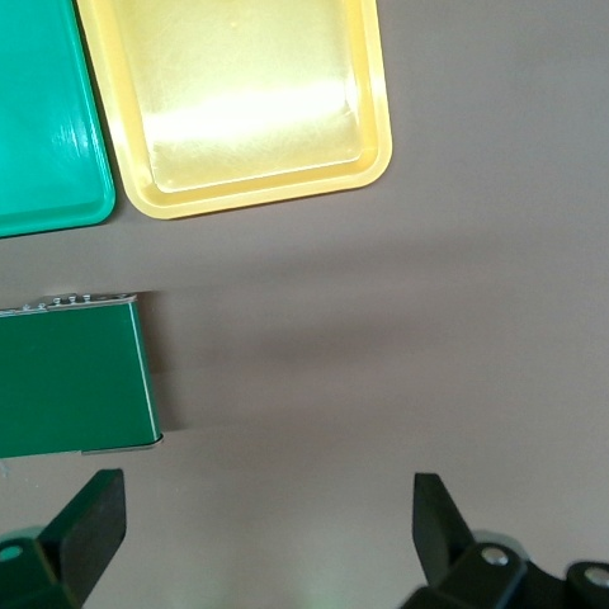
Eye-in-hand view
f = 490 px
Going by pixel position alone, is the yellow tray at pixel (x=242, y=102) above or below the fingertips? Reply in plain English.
In the frame, the yellow tray at pixel (x=242, y=102) is above the fingertips.
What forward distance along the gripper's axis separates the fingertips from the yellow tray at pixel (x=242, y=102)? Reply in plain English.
To be level with the yellow tray, the gripper must still advance 35 cm.
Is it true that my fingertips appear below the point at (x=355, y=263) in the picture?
Yes.
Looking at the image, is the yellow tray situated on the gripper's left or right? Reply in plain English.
To center on the yellow tray, the arm must translate left.
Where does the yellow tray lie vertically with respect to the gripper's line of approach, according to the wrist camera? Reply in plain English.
Viewed through the wrist-mounted camera, the yellow tray is displaced vertically from the gripper's boresight by 22 cm up.
